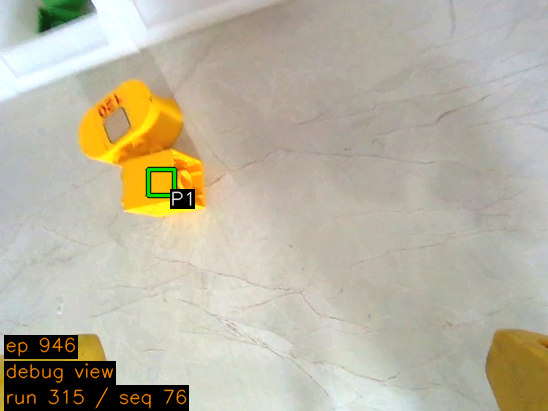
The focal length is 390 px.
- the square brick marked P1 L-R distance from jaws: left 7.7 cm
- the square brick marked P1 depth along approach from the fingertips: 14.1 cm
